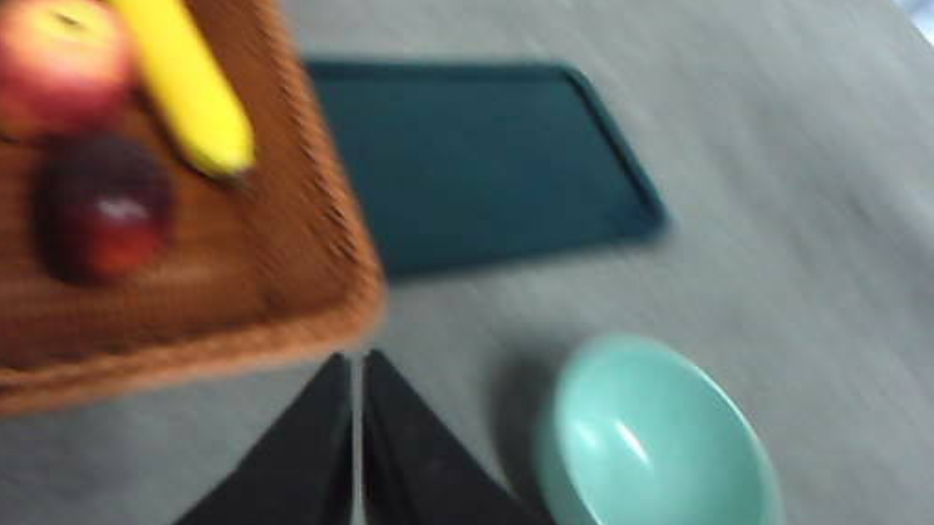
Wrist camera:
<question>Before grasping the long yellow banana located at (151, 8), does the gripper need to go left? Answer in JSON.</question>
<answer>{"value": true}</answer>
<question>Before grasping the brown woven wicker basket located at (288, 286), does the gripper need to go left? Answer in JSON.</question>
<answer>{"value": true}</answer>
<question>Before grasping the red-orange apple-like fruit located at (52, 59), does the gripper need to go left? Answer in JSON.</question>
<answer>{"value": true}</answer>
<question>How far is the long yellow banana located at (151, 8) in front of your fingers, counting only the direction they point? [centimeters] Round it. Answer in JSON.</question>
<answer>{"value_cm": 33}</answer>
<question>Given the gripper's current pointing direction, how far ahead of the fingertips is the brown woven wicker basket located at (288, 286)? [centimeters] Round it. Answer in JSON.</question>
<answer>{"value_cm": 25}</answer>
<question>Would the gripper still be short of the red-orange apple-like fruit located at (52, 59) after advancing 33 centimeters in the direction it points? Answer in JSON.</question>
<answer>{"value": false}</answer>
